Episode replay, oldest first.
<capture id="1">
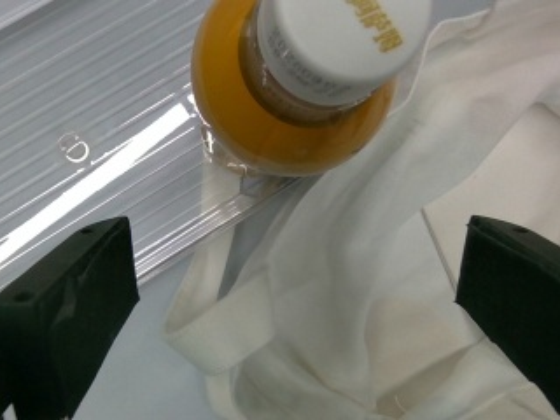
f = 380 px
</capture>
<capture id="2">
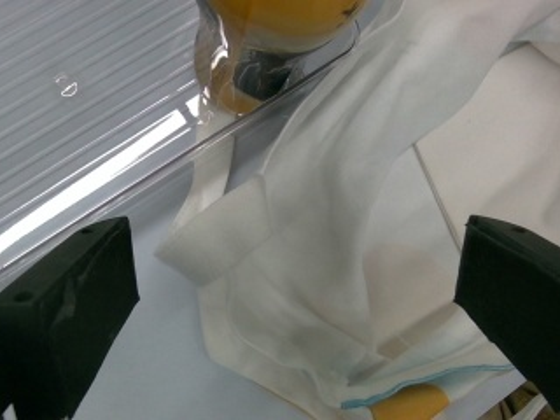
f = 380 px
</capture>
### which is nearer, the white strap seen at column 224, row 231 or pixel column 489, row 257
pixel column 489, row 257

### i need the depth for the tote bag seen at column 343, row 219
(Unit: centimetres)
18.4

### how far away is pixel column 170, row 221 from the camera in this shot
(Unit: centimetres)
23.1

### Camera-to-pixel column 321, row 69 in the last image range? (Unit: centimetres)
24.1

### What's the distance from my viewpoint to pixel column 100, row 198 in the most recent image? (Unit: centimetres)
22.1

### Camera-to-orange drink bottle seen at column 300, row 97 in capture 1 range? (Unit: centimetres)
8.1

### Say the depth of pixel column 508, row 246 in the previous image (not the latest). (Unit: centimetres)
8.1

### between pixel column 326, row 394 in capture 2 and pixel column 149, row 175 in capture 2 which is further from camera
pixel column 149, row 175 in capture 2

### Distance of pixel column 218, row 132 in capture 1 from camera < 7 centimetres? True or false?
false

